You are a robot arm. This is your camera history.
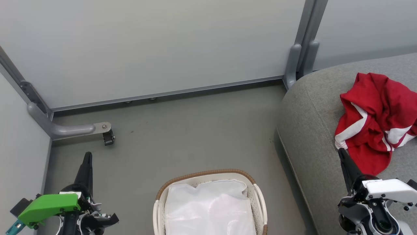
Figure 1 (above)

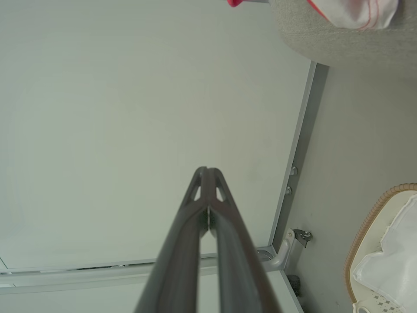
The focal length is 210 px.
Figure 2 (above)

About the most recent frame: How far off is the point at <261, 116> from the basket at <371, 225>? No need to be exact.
42 centimeters

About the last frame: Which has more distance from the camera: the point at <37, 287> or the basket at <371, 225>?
the point at <37, 287>

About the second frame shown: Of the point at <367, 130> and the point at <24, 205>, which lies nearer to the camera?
the point at <367, 130>

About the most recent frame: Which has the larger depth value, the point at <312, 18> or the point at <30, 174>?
the point at <30, 174>

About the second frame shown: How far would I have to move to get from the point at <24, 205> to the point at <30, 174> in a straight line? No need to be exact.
14 centimeters

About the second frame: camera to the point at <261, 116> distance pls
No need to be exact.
70 centimeters

